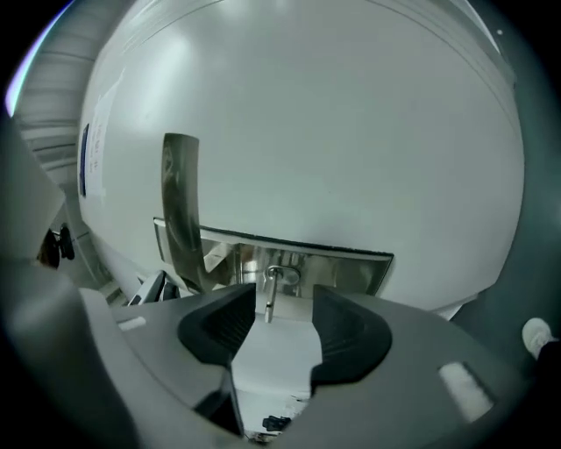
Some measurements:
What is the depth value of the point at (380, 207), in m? It's 0.109m away.
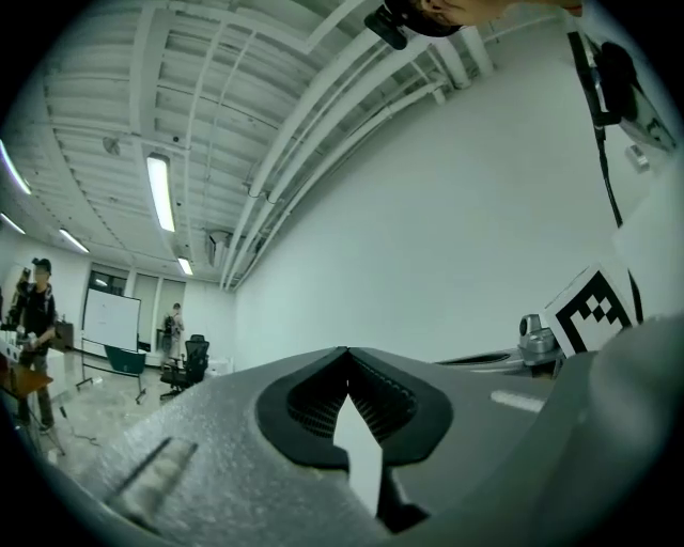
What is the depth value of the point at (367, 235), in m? It's 0.919m away.
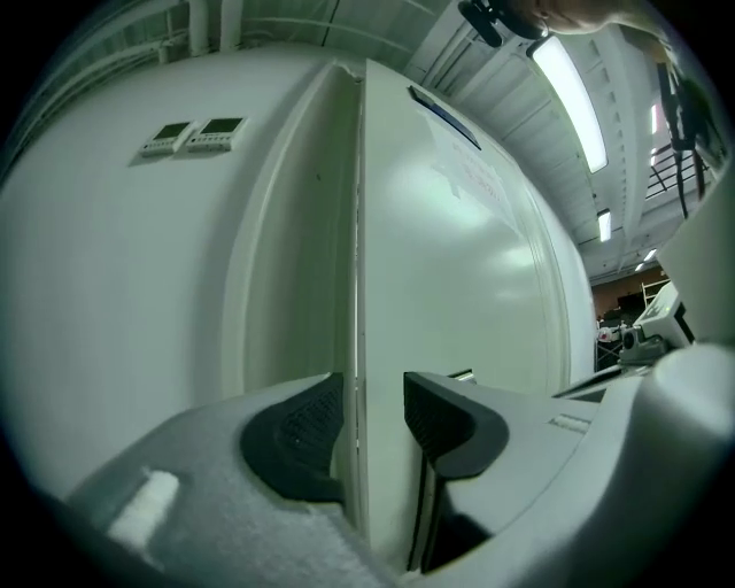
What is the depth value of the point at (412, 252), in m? It's 0.164m away.
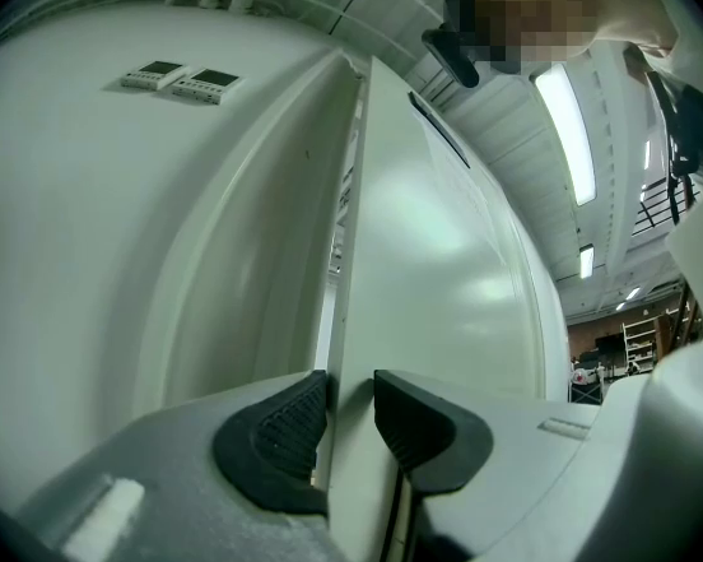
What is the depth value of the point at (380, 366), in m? It's 0.124m away.
